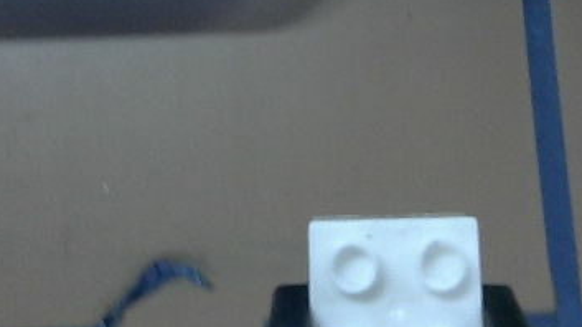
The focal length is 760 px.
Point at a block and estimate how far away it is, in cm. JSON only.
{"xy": [393, 283], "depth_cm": 14.0}
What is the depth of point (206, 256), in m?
0.259
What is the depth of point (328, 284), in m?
0.140
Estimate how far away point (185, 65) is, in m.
0.274
